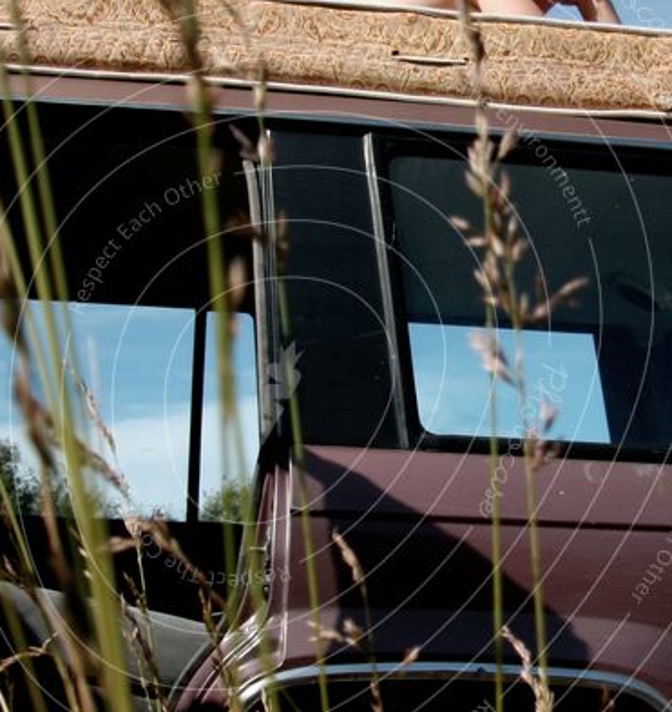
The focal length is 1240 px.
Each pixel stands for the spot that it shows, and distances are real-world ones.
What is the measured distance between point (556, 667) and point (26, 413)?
1.41m

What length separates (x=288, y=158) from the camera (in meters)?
2.21

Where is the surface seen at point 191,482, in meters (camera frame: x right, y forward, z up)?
(-0.42, 3.56, -0.37)

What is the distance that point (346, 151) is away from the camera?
2235 mm

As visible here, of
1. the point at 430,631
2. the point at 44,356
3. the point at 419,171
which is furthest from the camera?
the point at 419,171

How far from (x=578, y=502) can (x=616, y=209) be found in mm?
648

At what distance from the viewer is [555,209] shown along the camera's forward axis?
2.41 metres

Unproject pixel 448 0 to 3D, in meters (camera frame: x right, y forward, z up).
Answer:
(0.20, 2.32, 0.64)

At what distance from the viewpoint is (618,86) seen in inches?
92.6

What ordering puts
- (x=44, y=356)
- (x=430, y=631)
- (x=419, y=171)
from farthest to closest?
(x=419, y=171)
(x=430, y=631)
(x=44, y=356)

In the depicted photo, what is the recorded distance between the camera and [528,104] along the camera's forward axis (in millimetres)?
2302

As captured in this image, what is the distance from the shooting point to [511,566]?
6.61 ft

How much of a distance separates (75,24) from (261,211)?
46cm

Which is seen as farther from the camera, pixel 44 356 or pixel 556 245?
pixel 556 245

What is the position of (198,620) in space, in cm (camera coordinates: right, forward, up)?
(-33, 293, -63)

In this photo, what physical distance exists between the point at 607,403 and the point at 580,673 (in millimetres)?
794

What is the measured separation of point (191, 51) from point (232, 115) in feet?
4.64

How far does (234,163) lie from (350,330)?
0.44 m

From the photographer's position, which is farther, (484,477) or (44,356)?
(484,477)

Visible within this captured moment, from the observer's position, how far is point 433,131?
89.7 inches

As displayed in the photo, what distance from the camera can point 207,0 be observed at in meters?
2.14

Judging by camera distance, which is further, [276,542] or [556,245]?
[556,245]

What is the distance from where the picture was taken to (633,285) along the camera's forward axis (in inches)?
104
